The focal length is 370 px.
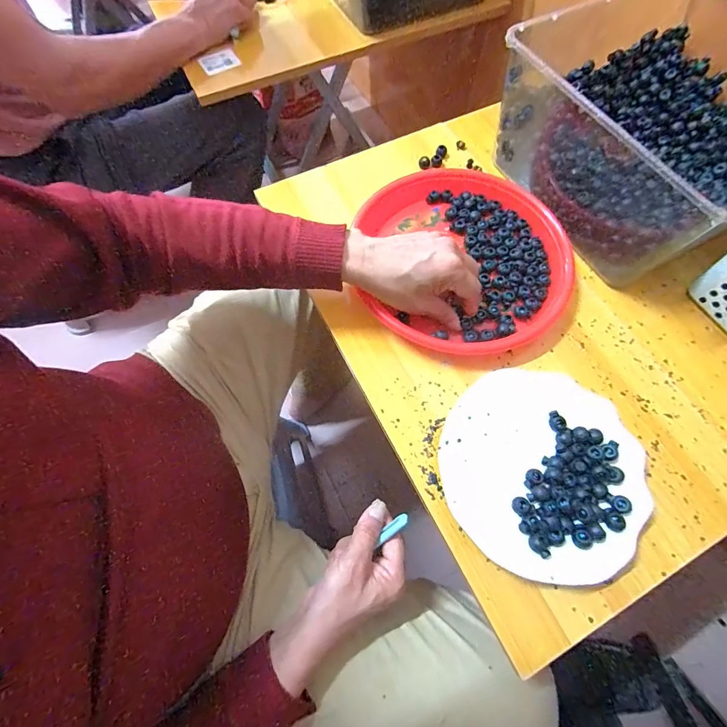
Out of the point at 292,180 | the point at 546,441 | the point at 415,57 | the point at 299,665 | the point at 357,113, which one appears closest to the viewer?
the point at 299,665

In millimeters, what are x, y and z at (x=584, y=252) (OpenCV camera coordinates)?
(272, -136, 453)

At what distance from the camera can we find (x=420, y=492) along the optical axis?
0.352 meters

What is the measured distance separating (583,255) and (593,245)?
2.0 cm

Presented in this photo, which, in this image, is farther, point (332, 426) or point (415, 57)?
point (415, 57)

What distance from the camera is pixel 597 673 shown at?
2.211 ft

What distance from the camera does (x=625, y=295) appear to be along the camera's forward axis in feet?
1.432

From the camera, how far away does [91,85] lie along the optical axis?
0.542 meters

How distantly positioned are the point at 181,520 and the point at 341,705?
0.225 meters

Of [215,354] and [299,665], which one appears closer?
[299,665]

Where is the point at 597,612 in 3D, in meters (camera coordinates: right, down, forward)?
(0.200, 0.212, 0.314)

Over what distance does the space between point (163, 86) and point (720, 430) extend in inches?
36.83

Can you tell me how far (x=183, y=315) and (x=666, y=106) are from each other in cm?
68.8

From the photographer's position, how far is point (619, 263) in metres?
0.411

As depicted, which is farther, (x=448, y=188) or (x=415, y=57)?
(x=415, y=57)

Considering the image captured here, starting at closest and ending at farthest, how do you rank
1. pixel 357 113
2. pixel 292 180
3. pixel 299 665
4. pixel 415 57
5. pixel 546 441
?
pixel 299 665
pixel 546 441
pixel 292 180
pixel 415 57
pixel 357 113

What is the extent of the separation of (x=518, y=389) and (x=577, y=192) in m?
0.243

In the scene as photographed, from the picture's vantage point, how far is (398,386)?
393 millimetres

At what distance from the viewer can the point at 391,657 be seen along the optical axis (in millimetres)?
348

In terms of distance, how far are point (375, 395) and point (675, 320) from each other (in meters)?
0.361

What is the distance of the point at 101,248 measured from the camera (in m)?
0.284

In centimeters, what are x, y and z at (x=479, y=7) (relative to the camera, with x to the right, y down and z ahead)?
(21.3, -65.4, 67.6)

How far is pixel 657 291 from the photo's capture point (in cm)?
44.2
